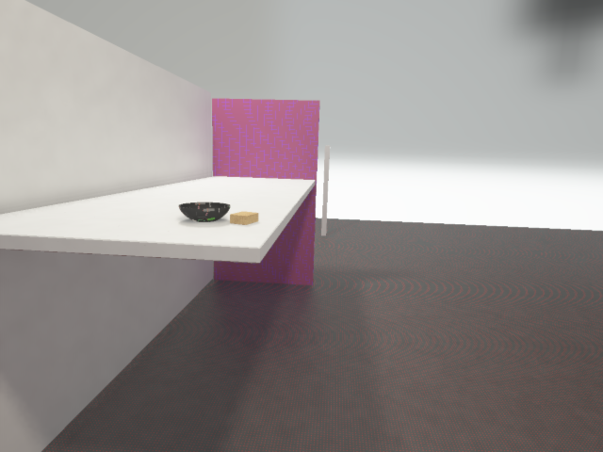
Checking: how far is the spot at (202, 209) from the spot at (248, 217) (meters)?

0.10 m

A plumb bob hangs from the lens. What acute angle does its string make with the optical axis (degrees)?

79 deg

